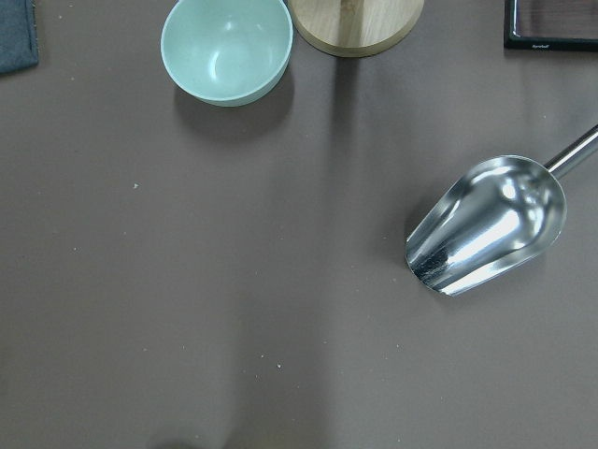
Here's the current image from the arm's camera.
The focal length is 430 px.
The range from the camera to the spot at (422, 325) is 422 millimeters.
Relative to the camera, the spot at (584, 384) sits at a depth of 398 millimeters.
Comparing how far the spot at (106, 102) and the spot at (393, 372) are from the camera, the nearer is the spot at (393, 372).
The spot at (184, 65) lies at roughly 457 millimeters from the camera.
